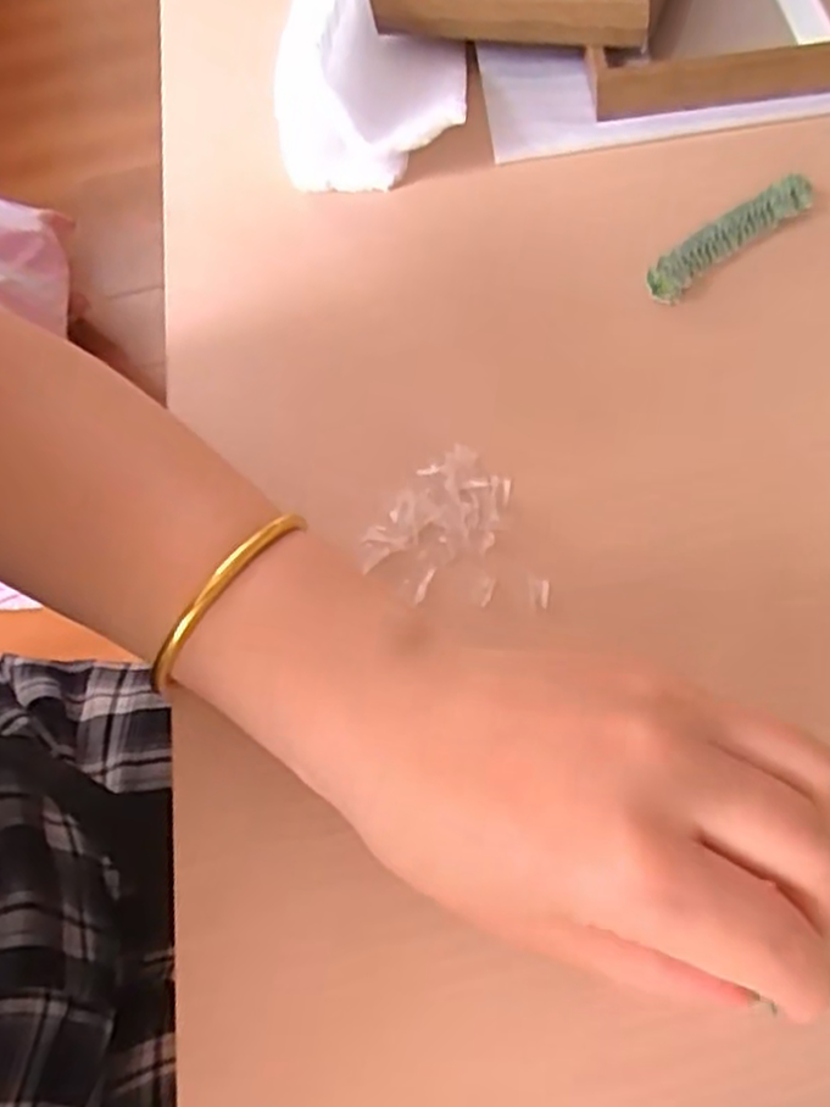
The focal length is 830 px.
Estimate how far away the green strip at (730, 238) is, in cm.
35.7
